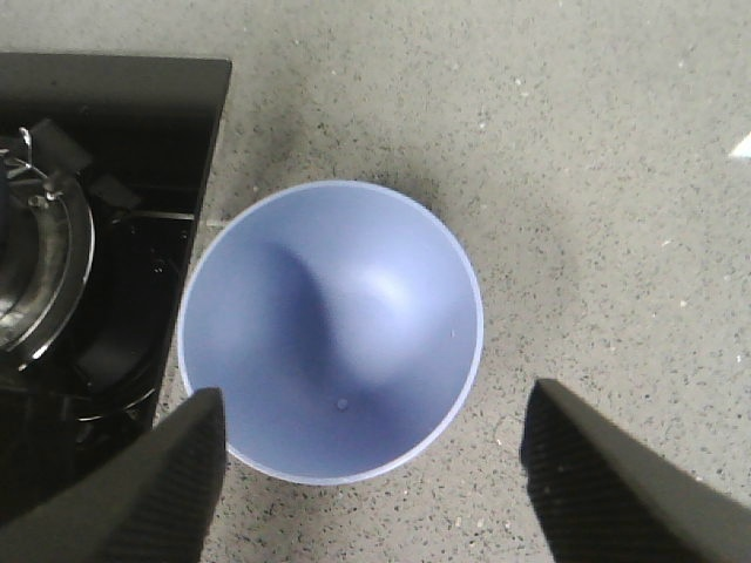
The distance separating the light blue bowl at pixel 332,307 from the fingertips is 9.0 in.
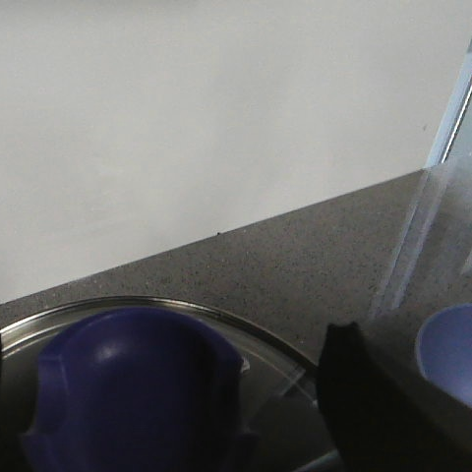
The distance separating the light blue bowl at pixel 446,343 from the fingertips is 11.5 in.
